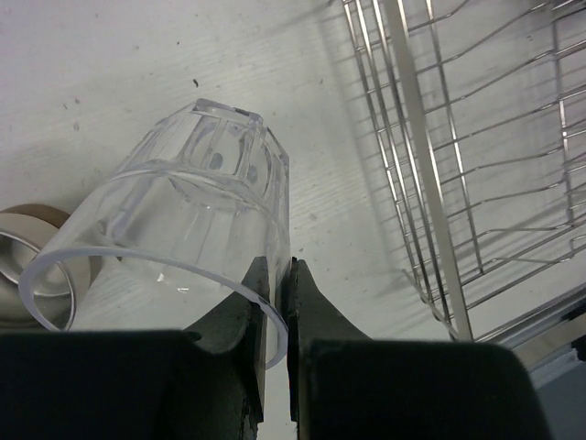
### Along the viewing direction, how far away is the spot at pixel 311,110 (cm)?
27.6 cm.

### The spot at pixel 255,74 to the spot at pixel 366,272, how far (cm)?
19.2 cm.

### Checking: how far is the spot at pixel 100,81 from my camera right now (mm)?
233 mm.

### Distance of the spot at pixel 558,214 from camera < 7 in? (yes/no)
No.

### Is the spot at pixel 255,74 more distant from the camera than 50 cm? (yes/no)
No.

